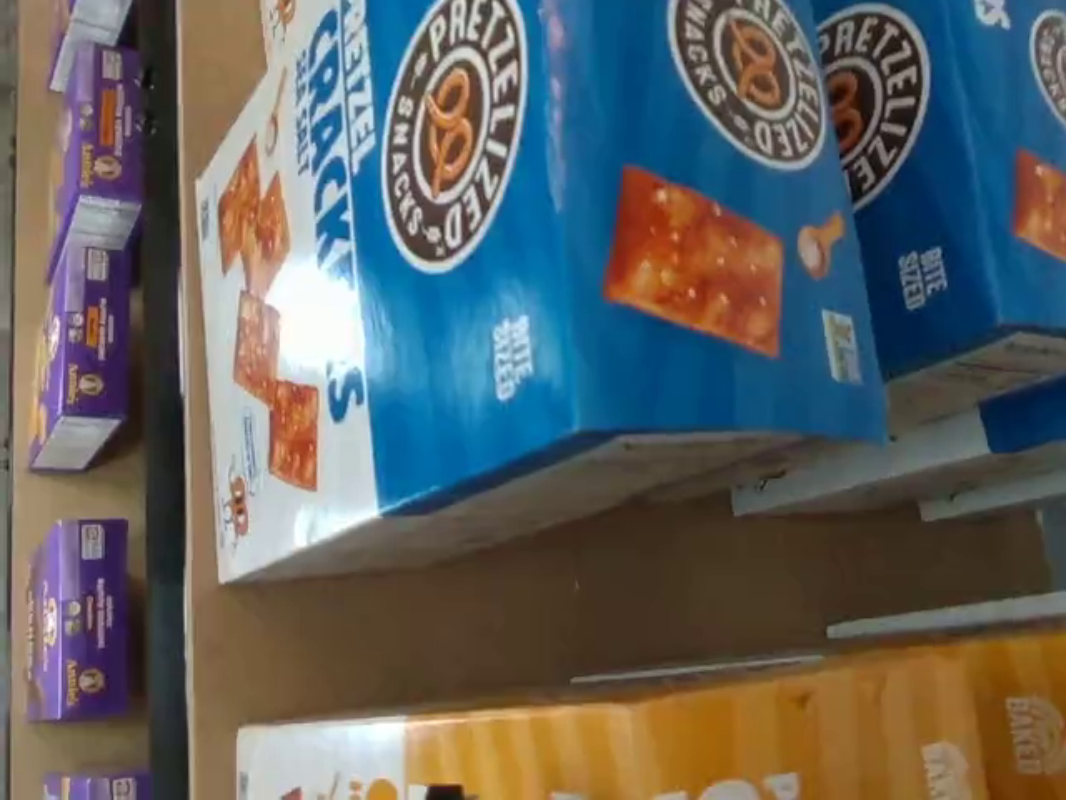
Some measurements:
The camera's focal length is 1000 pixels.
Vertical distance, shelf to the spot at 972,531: 0 mm.
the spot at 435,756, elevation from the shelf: 147 mm.
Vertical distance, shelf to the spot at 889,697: 219 mm.
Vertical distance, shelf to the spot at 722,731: 218 mm.
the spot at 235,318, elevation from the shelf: 43 mm.
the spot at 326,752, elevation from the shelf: 84 mm.
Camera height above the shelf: 335 mm.
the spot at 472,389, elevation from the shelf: 179 mm.
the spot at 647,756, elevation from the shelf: 215 mm.
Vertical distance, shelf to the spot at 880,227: 182 mm.
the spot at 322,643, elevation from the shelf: 0 mm.
